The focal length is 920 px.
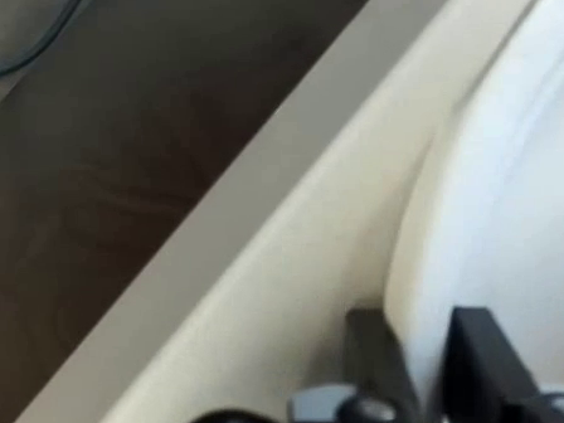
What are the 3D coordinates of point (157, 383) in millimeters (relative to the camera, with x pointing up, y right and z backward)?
(-31, -22, -164)

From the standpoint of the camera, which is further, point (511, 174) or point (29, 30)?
point (29, 30)

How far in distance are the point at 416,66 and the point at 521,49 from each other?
0.064 ft

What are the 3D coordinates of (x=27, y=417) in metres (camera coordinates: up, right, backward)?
(-0.043, -0.053, -0.188)

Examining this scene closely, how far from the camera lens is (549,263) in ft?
0.64

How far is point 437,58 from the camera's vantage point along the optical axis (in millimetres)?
179

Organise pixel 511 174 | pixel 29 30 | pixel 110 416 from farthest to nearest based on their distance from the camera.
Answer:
pixel 29 30
pixel 511 174
pixel 110 416

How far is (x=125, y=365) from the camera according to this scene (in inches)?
6.72

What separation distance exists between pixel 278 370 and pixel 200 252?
28mm

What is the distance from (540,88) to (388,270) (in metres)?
0.04

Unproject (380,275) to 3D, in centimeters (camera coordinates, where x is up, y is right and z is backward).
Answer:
(-1.2, 1.9, -17.9)

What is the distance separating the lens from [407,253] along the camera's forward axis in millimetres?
166

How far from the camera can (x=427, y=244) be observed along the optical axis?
163 mm

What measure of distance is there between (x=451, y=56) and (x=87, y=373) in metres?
0.09

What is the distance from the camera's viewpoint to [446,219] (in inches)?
6.47

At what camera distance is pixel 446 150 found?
16.9 centimetres

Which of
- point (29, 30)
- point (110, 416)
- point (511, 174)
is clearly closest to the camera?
point (110, 416)

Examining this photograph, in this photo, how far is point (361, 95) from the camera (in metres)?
0.18

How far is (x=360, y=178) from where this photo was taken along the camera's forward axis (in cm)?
17.6

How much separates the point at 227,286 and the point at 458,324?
0.04 m

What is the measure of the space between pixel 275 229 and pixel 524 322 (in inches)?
2.33

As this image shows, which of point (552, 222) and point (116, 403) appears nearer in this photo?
point (116, 403)
